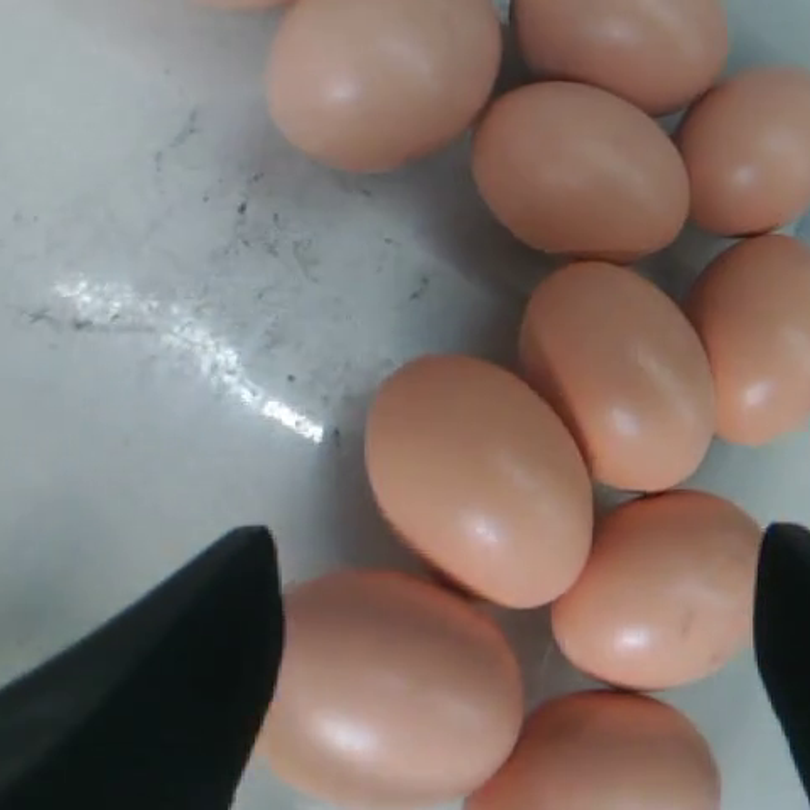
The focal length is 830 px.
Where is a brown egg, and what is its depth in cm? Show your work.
Position in the image: (581, 176)
Edge pixels: (473, 161), (685, 180)
Size in pixels = √((685 - 473)² + (180 - 161)²) = 213 px
Actual size ≈ 5.1 cm
Depth = focal length × actual size / size in pixels = 830 × 5.1 / 213 = 19.9 cm
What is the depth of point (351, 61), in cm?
16.9
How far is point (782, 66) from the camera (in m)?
0.225
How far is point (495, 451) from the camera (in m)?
0.163
